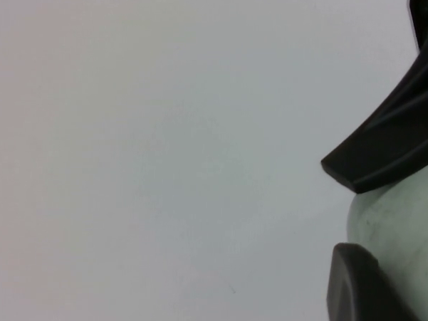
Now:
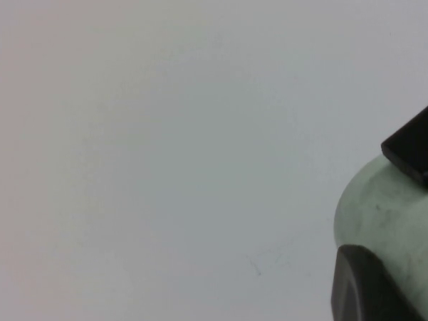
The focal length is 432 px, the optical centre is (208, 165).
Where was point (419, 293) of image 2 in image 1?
on the gripper
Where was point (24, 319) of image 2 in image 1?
out of view
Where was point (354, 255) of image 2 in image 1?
on the gripper
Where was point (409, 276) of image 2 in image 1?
on the gripper
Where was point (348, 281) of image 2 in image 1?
on the gripper
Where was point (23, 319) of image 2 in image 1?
out of view
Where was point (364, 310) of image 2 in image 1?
on the gripper
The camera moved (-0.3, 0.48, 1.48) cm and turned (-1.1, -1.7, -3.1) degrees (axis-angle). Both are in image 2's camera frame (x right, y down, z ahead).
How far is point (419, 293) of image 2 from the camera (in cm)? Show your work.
In image 1: it moves with the camera, so can't triangulate
Estimated depth ≈ 9.4 cm
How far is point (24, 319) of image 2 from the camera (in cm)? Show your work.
In image 1: out of view, so can't triangulate
Estimated depth ≈ 49.7 cm
